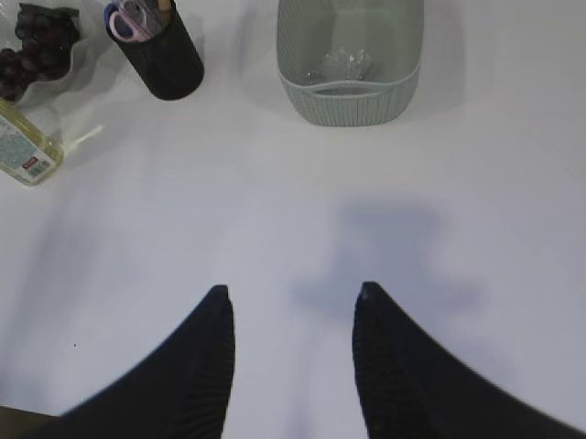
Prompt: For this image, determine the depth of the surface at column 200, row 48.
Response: 0.615 m

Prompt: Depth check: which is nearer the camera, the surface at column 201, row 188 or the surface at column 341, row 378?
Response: the surface at column 341, row 378

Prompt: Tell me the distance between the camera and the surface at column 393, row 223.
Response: 0.477 m

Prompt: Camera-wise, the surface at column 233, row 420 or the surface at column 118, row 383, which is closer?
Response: the surface at column 118, row 383

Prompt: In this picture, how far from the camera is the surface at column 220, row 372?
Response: 0.099 m

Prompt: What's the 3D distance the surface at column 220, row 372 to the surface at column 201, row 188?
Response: 0.444 m

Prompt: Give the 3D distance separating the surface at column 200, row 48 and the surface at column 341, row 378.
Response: 0.454 m

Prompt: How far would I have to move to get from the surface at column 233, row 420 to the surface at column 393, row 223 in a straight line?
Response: 0.250 m

